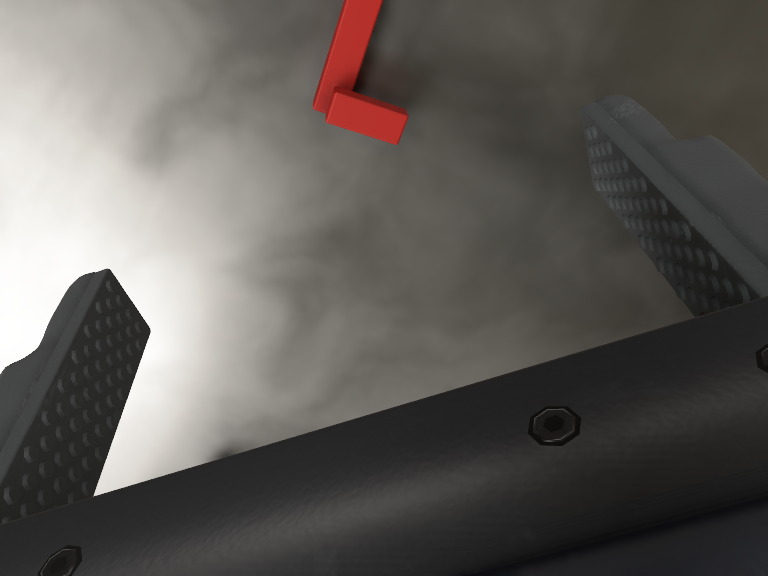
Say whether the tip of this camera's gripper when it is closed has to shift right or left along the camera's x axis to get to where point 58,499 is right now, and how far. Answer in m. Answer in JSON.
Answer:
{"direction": "left", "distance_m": 0.048}

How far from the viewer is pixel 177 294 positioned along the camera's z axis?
0.29m

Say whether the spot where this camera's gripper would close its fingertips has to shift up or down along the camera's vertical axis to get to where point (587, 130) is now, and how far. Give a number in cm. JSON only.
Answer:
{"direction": "up", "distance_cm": 1.9}

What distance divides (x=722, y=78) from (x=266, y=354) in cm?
22.4

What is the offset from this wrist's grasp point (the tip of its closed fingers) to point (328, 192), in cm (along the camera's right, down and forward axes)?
(-1.4, -2.5, 11.8)

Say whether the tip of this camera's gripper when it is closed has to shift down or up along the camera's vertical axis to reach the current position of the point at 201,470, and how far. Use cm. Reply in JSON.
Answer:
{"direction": "down", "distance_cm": 3.4}

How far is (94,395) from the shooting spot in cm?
13.4

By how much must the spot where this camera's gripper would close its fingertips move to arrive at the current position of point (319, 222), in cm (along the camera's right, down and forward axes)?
(-1.9, -1.3, 12.6)

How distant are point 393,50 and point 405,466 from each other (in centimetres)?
20.9

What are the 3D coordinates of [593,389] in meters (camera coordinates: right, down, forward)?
(0.020, 0.009, 0.063)

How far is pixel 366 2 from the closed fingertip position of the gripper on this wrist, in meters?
0.11

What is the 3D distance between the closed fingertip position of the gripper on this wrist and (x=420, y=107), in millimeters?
118

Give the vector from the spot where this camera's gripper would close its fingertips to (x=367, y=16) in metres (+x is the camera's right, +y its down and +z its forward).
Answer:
(0.002, -0.078, 0.075)

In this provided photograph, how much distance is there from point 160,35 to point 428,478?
0.721 ft

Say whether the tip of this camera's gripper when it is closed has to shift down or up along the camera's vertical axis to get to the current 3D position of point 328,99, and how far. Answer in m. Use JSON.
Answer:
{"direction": "up", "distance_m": 0.054}

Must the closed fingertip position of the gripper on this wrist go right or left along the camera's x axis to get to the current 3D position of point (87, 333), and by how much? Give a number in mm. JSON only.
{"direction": "left", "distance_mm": 53}

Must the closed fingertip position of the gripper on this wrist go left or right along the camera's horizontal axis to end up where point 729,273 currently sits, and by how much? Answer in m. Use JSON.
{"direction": "right", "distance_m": 0.055}

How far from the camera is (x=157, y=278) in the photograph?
290 mm

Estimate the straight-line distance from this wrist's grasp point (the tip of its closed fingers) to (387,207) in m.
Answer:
0.13

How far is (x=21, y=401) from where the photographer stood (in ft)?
0.39
